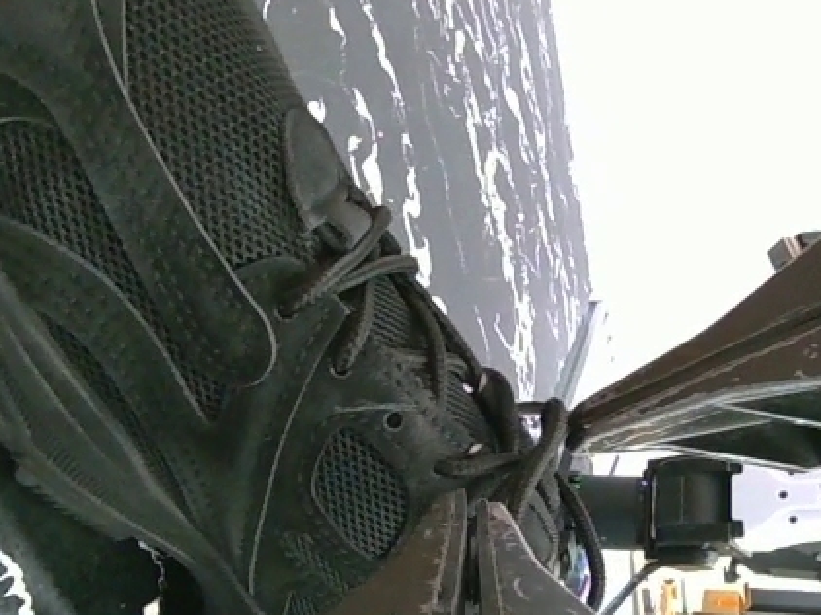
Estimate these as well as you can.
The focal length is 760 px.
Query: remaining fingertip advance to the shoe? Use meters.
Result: Roughly 0.027 m ahead of the tips.
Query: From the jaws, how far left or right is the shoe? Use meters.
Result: Estimate: 0.063 m left.
